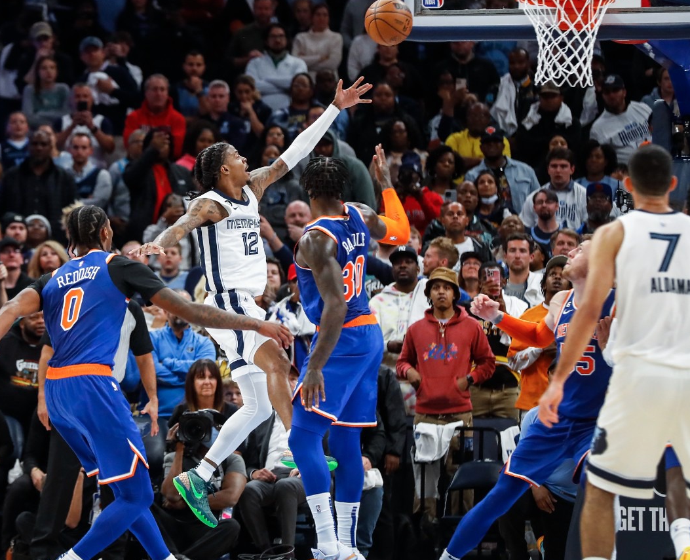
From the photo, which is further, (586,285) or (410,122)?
(410,122)

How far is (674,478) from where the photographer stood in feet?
45.9

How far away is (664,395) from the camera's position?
11.6 meters

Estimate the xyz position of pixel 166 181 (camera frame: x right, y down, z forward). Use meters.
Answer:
(-2.20, -1.22, 29.54)

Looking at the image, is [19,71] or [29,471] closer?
[29,471]

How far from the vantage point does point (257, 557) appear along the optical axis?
20384 mm

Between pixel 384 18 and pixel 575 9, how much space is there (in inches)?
60.6

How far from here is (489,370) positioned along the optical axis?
21560 millimetres

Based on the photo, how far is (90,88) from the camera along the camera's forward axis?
32633mm

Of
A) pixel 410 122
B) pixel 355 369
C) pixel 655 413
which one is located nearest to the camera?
pixel 655 413

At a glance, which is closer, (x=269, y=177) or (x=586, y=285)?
(x=586, y=285)

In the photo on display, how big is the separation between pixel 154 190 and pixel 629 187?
16926 millimetres

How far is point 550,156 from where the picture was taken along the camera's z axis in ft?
90.1

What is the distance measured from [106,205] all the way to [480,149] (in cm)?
473

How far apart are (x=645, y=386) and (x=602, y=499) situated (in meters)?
0.72

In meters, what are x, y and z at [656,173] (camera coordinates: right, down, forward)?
(1.60, -0.55, 12.27)

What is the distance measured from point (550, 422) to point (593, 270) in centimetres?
81

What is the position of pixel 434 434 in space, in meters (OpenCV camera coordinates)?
(0.78, 1.36, 21.02)

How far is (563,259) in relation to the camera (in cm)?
1993

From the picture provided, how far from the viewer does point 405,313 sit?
23.7 m

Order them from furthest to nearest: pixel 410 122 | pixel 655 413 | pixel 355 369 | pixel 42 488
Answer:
pixel 410 122 → pixel 42 488 → pixel 355 369 → pixel 655 413

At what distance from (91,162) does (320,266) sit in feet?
54.0

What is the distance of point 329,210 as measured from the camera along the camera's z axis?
16015 millimetres
